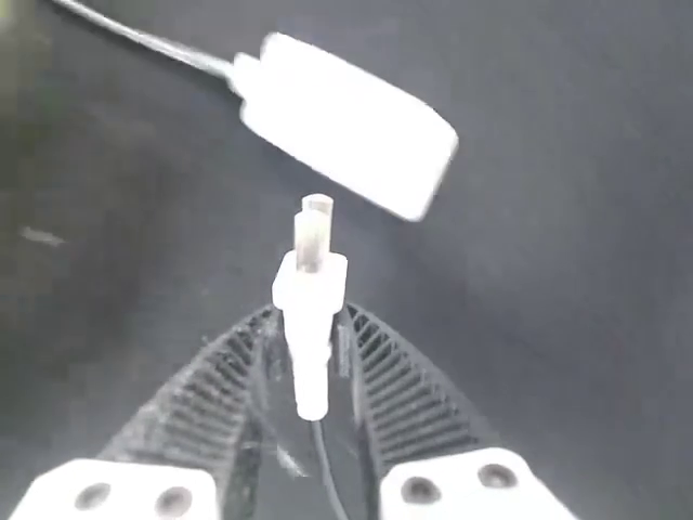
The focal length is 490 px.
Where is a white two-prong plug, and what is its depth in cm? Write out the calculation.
Location: (309, 284)
Edges: (274, 303), (339, 310)
Size in pixels = √((339 − 274)² + (310 − 303)²) = 65 px
Actual size ≈ 1.6 cm
Depth = focal length × actual size / size in pixels = 490 × 1.6 / 65 = 12.1 cm
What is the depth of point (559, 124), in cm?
16.2
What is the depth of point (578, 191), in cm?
16.5
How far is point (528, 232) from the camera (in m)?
0.17
